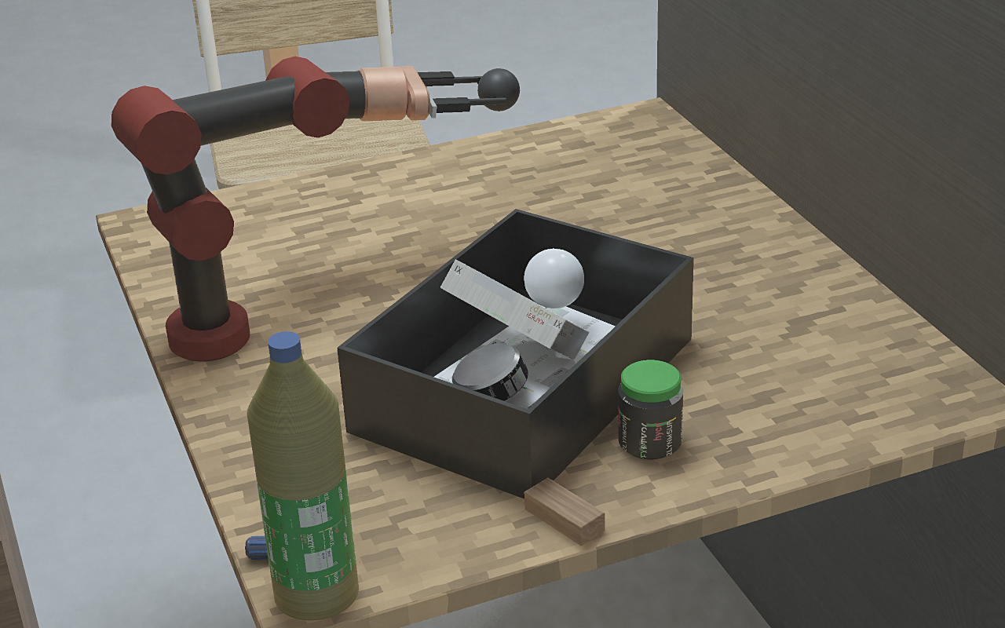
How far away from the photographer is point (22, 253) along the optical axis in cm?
395.8

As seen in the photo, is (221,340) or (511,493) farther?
(221,340)

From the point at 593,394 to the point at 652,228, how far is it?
1.683ft

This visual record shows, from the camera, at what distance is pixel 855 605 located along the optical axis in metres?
2.453

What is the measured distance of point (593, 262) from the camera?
2.092 m

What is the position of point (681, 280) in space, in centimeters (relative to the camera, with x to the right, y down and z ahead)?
(21.8, -4.1, 199.1)

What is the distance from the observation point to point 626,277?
2.072 m

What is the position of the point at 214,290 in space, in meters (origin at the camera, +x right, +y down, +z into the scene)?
(-0.361, -0.029, 2.044)

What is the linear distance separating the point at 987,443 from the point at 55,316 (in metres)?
2.409

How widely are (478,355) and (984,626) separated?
0.780m

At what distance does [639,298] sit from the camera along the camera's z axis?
6.815 ft

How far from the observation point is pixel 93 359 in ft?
11.633

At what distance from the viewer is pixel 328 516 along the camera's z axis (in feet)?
5.234

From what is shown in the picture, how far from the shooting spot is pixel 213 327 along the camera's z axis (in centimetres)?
206.8

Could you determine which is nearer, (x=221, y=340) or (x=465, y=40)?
(x=221, y=340)

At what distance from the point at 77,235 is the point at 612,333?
2.466m

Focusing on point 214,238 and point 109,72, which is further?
point 109,72
